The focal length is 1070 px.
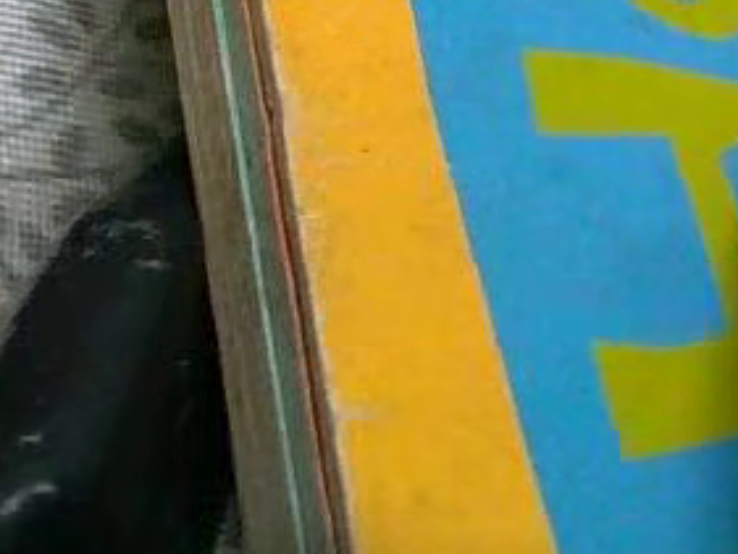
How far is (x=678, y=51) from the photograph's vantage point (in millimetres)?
104

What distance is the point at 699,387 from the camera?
0.287ft

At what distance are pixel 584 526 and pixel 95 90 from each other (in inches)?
2.18

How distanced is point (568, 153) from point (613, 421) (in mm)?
22

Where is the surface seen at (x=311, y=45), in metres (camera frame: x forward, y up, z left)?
(0.076, 0.017, 0.004)

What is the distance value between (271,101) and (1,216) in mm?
28

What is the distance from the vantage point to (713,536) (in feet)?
0.273

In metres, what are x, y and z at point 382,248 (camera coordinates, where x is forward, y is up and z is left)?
(0.073, 0.002, -0.001)

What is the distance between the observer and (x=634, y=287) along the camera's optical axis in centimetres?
8.7

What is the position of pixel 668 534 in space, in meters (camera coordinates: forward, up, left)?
(0.080, -0.019, -0.022)

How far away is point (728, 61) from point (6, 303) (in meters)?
0.075

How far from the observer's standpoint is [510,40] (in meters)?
0.089

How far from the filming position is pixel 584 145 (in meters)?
0.090

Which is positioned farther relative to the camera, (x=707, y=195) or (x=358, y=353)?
(x=707, y=195)

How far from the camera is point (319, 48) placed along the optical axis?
0.076 metres

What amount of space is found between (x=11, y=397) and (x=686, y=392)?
5.1cm

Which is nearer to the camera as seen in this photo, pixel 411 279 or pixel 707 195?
pixel 411 279

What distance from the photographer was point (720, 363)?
90 mm

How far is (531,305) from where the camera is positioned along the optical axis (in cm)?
8.0
